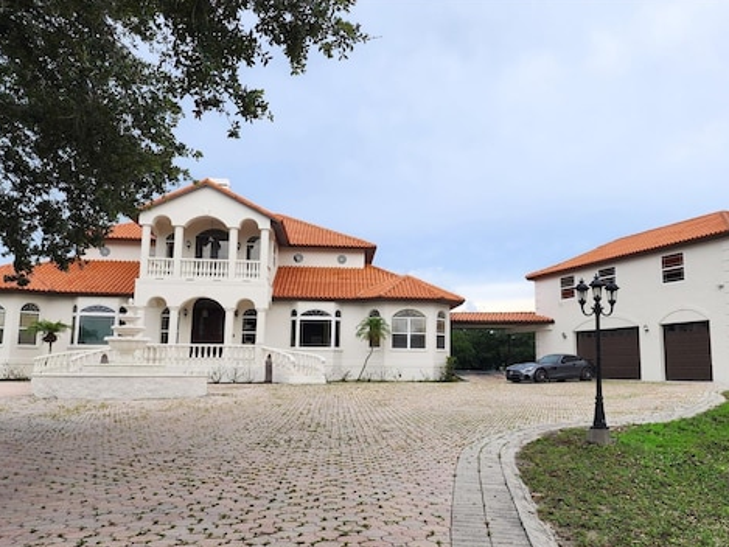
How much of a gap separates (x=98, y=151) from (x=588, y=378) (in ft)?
76.0

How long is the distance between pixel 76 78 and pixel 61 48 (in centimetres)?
37

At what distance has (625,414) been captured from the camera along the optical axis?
12.9m

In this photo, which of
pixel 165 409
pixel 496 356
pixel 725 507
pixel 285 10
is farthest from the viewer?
pixel 496 356

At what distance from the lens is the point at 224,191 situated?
989 inches

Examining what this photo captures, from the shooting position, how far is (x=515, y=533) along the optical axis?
4785 millimetres

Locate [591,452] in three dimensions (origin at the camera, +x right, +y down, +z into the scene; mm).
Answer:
(3344, 2645, 8280)

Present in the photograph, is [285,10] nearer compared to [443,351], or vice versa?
[285,10]

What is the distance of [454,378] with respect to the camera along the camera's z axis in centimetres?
2594

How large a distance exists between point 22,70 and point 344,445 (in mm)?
6765

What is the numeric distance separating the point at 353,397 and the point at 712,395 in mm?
10467

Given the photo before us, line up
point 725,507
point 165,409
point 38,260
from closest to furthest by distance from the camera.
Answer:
point 725,507, point 38,260, point 165,409

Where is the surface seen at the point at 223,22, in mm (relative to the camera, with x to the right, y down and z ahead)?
(-1762, -3152, 7412)

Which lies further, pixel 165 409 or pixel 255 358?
pixel 255 358

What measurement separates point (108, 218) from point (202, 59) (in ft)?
14.6

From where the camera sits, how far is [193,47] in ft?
24.8

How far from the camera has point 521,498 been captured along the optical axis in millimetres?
5871

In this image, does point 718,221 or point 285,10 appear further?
point 718,221

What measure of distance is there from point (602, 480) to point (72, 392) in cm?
1542

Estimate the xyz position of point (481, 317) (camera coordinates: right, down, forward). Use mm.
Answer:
(6365, 2414, 31031)

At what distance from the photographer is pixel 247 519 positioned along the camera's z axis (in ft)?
17.0

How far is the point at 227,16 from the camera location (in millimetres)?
7379

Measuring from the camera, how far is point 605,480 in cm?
669
